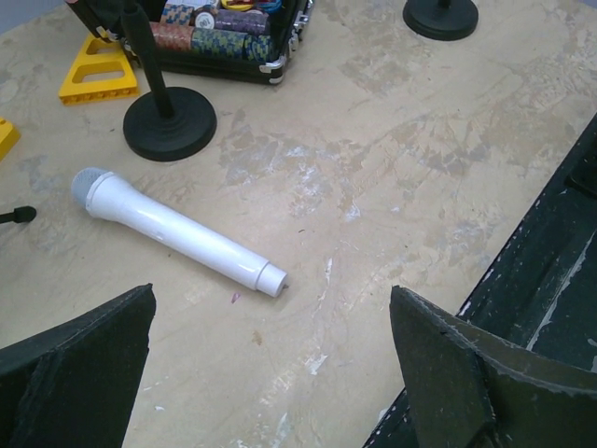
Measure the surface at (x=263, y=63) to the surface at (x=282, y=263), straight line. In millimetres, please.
Roughly 256 mm in a straight line.
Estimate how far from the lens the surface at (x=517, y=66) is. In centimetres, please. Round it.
56 cm from the camera.
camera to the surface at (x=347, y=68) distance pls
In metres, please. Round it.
0.54 m, roughly.
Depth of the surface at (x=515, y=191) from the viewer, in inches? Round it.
18 in or so.
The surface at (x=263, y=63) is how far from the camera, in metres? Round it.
0.49 m or so.
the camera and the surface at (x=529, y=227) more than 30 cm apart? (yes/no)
Yes
